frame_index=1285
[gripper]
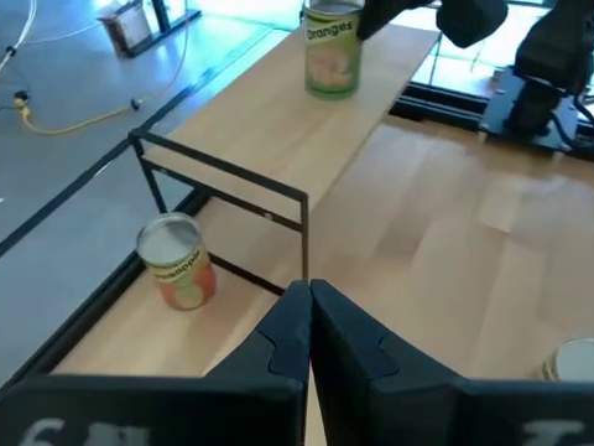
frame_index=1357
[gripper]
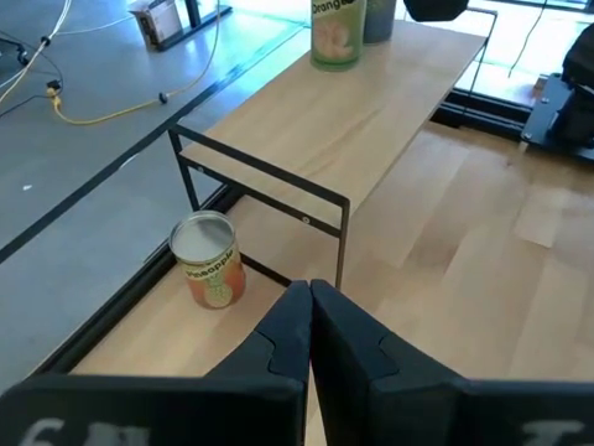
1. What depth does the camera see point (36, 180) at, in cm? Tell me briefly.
184.6cm.
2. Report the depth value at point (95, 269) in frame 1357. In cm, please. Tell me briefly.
Around 150.6cm.
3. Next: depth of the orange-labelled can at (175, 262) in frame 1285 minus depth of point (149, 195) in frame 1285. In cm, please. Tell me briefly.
Roughly -137.1cm.
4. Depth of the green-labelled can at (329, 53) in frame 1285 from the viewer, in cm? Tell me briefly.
The green-labelled can at (329, 53) in frame 1285 sits about 44.2cm away.
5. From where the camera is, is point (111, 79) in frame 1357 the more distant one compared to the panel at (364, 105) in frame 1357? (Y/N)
Y
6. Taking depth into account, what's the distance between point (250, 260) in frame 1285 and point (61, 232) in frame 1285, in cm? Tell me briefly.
Estimated: 146.7cm.
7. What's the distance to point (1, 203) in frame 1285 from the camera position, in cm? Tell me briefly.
I'd estimate 174.8cm.
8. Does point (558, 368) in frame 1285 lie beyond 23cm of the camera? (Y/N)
Y
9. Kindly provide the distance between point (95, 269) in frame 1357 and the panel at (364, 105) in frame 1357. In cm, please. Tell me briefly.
Best guess: 138.5cm.
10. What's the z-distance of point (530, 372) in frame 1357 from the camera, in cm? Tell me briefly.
41.2cm.
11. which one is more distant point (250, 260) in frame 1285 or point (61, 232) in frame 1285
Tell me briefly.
Point (61, 232) in frame 1285 is the farther one.
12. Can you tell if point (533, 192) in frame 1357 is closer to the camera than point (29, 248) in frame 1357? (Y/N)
Y
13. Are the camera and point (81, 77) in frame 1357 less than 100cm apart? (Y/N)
N
